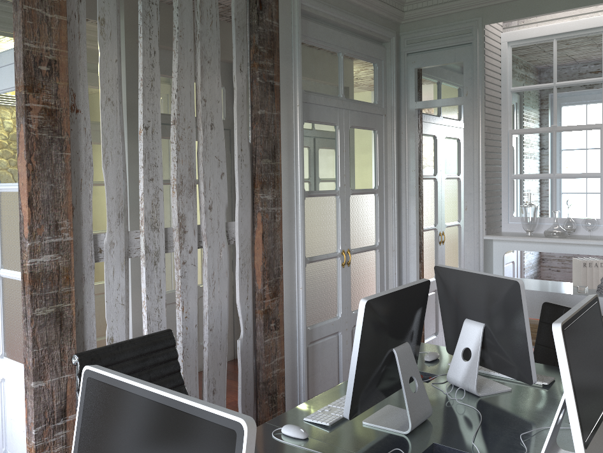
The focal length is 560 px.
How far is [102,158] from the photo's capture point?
2341mm

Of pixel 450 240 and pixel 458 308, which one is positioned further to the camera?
pixel 450 240

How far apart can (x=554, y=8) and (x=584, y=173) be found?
1113 mm

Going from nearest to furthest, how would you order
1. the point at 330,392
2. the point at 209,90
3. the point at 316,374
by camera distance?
1. the point at 330,392
2. the point at 209,90
3. the point at 316,374

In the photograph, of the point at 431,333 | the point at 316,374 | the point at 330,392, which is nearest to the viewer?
the point at 330,392

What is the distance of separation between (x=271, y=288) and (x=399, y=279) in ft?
4.91

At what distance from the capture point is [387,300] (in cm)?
194

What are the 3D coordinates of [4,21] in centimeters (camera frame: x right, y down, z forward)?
(-145, -100, 268)

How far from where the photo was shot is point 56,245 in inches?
84.7

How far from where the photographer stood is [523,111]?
13.4 ft

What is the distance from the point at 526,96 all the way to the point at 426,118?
2.86 feet

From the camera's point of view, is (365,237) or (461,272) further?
(365,237)

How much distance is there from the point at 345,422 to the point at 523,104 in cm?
294

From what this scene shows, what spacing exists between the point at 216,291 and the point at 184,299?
0.21m

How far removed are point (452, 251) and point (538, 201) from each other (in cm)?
132

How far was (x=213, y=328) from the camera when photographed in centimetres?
289

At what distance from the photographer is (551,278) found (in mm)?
7313

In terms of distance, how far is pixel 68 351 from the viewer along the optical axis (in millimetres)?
2213

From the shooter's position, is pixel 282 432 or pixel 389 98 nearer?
pixel 282 432

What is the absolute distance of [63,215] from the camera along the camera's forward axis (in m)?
2.17

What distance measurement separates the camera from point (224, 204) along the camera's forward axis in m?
2.91

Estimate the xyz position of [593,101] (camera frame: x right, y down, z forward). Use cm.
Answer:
(197, -85, 380)

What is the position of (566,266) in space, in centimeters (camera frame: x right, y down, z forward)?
(333, 50, 719)
